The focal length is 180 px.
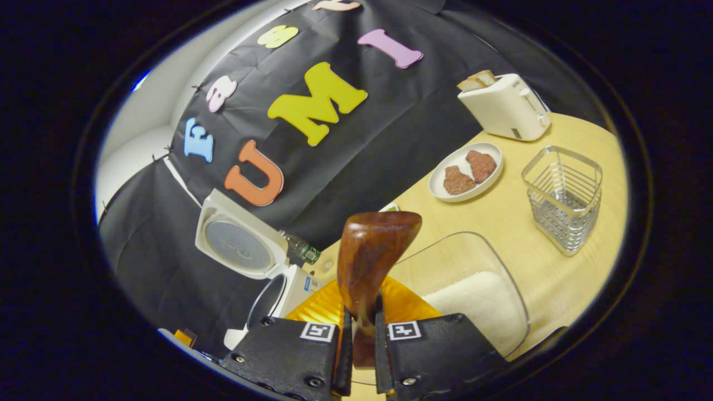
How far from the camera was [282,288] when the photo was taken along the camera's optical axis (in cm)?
27.9

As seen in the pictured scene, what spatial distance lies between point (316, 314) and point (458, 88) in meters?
0.883

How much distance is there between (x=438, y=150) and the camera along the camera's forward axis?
0.686 m

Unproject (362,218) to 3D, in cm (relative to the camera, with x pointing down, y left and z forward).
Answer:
(0.7, -0.1, 7.7)

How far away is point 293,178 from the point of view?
2.514 ft

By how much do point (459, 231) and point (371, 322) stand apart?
0.873 feet

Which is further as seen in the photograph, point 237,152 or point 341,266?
point 237,152

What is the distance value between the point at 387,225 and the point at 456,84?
0.831 m

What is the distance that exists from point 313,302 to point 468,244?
26.0 cm

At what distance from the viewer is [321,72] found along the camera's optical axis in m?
0.527

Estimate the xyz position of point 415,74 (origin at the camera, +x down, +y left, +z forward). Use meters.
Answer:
(-0.596, -0.228, 0.512)

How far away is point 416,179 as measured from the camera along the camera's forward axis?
2.496 feet

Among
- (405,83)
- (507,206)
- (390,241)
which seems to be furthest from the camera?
(405,83)

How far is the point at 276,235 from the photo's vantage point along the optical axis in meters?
0.343

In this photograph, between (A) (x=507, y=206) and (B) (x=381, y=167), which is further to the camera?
(B) (x=381, y=167)

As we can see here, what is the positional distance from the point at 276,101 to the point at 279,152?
271mm

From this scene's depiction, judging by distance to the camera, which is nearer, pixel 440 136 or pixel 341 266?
pixel 341 266

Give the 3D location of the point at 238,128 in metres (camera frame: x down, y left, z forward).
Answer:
(-0.401, 0.561, 0.618)

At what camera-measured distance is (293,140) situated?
694 mm

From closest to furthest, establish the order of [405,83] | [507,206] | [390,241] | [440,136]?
[390,241] → [507,206] → [405,83] → [440,136]

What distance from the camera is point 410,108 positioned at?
60.6 centimetres

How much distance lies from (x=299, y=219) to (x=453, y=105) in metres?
0.930

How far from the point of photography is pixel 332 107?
622 mm
